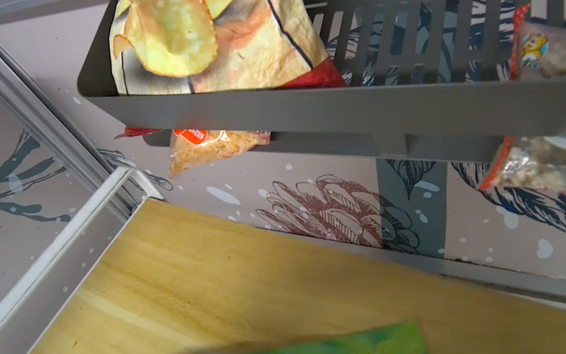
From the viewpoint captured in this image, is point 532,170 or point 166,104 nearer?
point 532,170

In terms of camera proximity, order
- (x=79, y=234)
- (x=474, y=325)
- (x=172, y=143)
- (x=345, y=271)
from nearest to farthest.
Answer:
(x=474, y=325)
(x=345, y=271)
(x=79, y=234)
(x=172, y=143)

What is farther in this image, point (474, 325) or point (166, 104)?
point (166, 104)

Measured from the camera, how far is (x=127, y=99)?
20.1 cm

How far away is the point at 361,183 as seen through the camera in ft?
1.54

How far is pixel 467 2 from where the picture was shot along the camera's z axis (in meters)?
0.20

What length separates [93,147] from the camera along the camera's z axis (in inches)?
25.91

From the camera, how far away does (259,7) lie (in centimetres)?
17.8

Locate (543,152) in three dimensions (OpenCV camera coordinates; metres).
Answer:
(0.106, -0.009, 0.137)

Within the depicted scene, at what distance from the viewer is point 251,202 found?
59.2cm

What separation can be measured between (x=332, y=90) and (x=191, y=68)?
0.08 meters

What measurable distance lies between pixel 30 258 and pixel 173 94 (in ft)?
1.97

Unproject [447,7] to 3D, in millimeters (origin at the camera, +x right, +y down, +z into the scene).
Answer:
(97, -93, 202)

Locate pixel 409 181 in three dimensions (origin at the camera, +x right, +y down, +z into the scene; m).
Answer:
(0.164, 0.006, 0.435)

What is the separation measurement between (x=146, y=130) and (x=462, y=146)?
7.80 inches

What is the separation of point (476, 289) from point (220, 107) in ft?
0.46

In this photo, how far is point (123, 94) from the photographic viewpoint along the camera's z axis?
214mm

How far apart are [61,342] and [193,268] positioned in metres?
0.07

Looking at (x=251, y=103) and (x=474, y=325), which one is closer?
(x=474, y=325)

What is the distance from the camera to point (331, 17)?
235mm

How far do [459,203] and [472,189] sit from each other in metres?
0.03

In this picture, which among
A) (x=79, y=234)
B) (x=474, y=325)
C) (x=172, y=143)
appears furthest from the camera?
(x=172, y=143)

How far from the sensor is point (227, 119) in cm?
19.1
